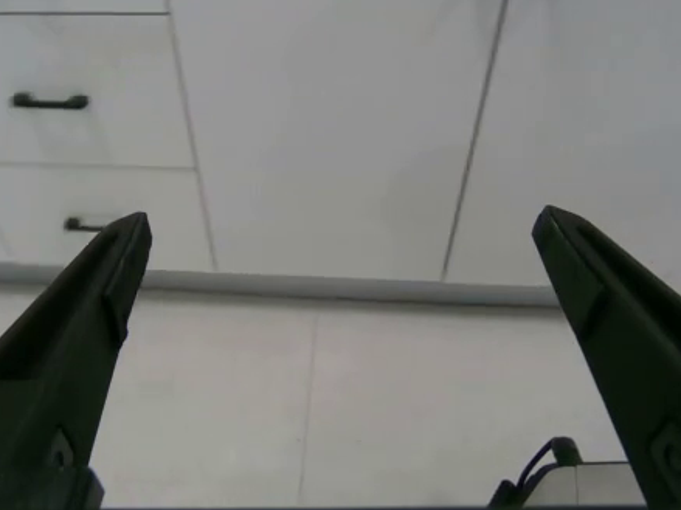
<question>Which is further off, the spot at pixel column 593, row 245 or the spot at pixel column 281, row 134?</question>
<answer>The spot at pixel column 281, row 134.</answer>
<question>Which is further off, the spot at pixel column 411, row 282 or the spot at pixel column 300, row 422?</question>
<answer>The spot at pixel column 411, row 282.</answer>
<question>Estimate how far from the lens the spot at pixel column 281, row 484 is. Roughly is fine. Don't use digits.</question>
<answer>Seventy-three centimetres.</answer>
